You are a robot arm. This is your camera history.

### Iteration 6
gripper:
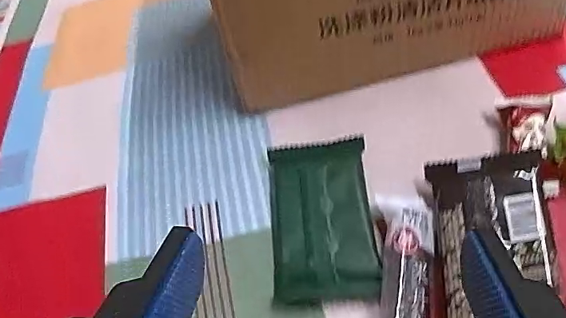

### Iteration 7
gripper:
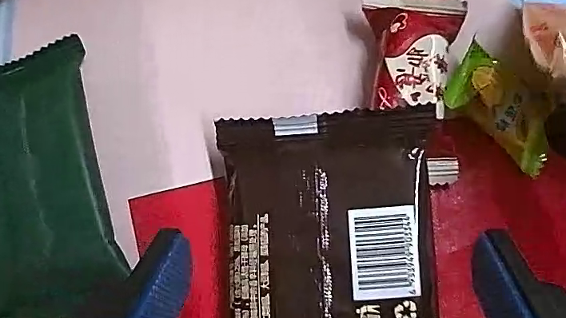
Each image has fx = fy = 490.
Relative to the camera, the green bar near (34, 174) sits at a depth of 13.0cm.
